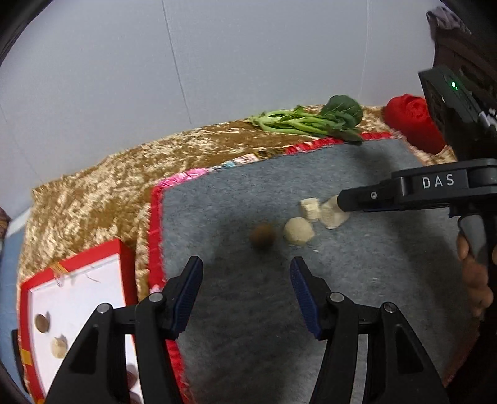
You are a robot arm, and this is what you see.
Prompt: Before the grasp: does the pale round chunk at (299, 231) fit within a 11mm grip aperture? (Y/N)
Response: N

Prompt: Which of these two is further from the camera: the pale round chunk at (299, 231), the gold cloth at (93, 193)?
Response: the gold cloth

Prompt: The gray mat at (248, 326) and the small brown fruit at (262, 235): which of them is farther from the lens?
Response: the small brown fruit

